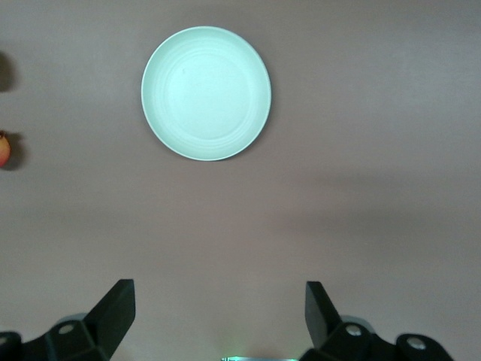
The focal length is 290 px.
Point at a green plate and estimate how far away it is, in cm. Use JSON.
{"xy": [207, 93], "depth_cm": 52.6}
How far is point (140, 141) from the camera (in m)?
0.554
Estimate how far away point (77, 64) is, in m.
0.523
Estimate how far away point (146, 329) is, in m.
0.654
